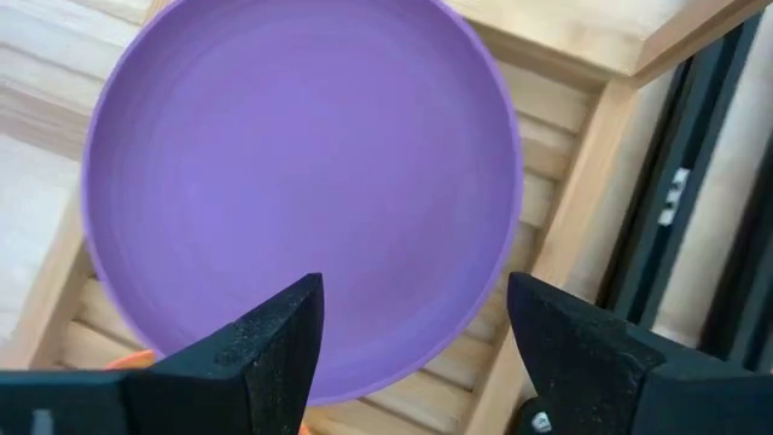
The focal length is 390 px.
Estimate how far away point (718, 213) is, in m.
0.20
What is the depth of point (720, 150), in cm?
20.2
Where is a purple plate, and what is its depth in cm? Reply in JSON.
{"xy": [302, 169], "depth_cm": 19.9}
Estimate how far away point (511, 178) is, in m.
0.17
